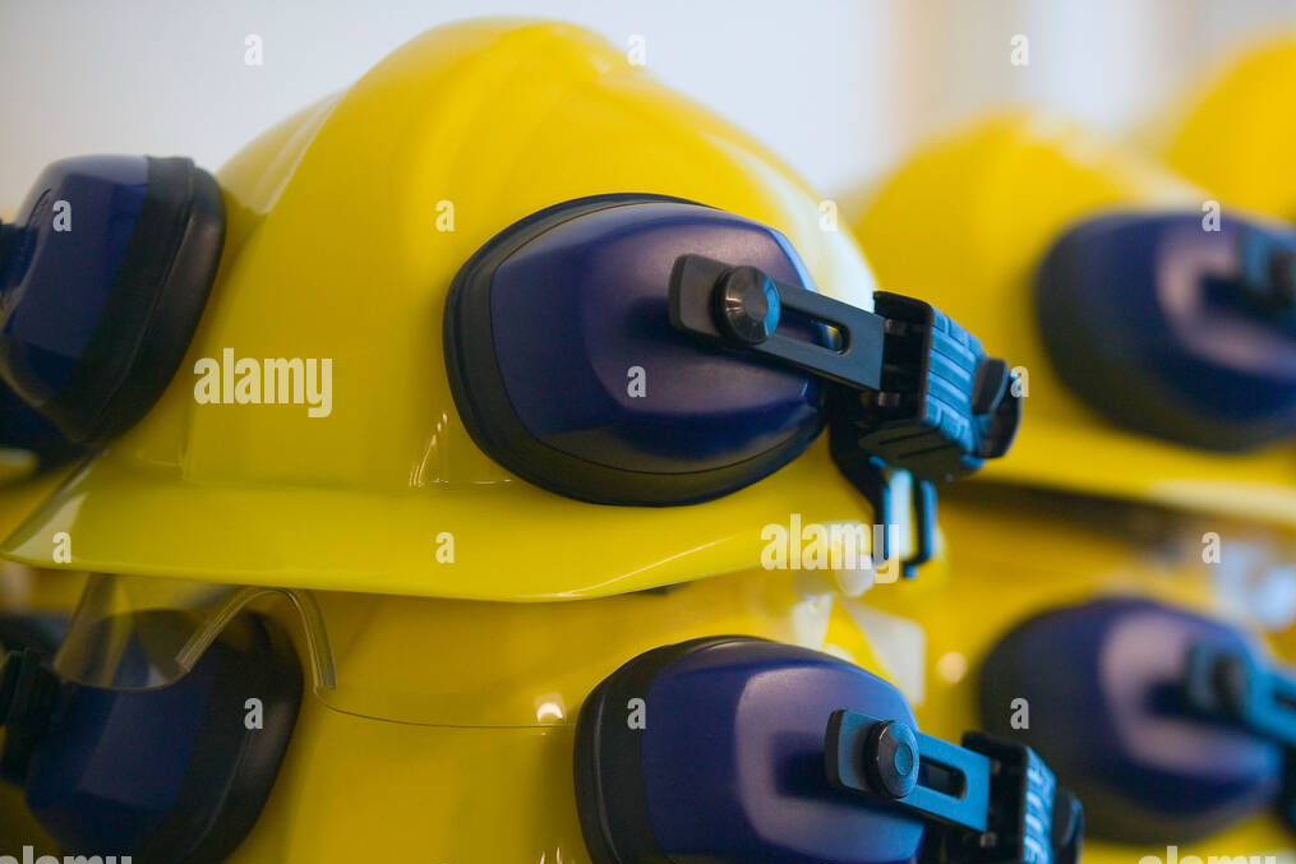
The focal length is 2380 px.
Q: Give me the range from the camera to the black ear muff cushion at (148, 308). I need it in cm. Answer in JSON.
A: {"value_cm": 66.0}
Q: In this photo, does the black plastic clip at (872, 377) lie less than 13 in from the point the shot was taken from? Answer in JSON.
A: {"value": false}
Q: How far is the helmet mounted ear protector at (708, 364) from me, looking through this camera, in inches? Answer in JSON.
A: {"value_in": 24.4}
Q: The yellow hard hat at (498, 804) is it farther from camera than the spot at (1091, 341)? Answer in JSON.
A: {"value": false}
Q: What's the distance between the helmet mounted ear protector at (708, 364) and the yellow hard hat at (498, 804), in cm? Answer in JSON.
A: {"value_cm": 13.0}
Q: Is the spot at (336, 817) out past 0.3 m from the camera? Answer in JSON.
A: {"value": true}
